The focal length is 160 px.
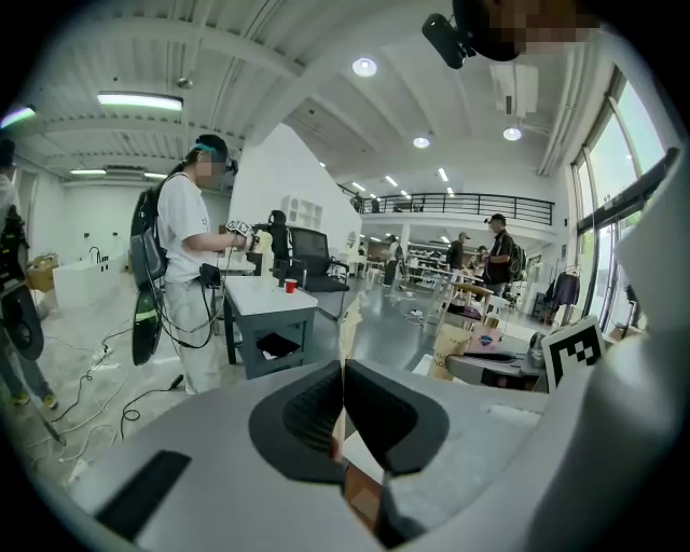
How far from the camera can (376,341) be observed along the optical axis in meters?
1.478

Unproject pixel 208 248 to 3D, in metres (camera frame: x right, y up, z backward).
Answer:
(-0.604, 0.127, -0.604)

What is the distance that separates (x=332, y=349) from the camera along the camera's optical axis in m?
1.250

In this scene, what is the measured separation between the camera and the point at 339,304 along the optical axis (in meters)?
2.384

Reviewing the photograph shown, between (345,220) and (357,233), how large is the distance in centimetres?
70.0

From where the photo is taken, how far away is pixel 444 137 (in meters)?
4.049

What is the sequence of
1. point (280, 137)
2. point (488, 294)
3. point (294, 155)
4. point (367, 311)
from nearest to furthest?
point (488, 294) → point (367, 311) → point (280, 137) → point (294, 155)

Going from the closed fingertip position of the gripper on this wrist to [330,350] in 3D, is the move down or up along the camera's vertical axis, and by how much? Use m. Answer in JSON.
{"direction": "down", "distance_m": 0.540}

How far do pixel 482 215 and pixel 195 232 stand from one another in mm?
5974

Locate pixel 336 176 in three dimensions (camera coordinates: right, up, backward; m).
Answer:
(-0.326, 4.813, -7.085)

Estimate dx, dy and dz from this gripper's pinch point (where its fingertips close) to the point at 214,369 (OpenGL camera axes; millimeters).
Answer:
(-798, -512, -651)

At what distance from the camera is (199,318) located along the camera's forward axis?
2.048 ft

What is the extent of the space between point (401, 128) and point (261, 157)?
496.3 cm

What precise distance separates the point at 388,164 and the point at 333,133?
248.3 cm

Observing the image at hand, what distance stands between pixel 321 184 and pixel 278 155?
125.5 centimetres

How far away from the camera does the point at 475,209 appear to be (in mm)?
4093

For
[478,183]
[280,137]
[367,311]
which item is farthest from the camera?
[478,183]

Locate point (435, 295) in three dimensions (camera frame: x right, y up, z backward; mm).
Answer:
(1109, -234, -1830)

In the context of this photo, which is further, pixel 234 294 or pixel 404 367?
pixel 404 367

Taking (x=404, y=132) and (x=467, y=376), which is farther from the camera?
(x=404, y=132)

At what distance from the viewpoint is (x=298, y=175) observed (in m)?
3.227

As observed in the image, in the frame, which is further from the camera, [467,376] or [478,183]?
[478,183]

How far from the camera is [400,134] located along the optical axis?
4600mm

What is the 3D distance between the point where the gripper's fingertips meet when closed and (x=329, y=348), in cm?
127.3

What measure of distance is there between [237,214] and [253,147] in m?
1.133

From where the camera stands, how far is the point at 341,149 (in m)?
5.848

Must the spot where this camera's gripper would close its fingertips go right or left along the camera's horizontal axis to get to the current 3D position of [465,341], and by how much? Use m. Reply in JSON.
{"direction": "right", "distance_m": 0.161}
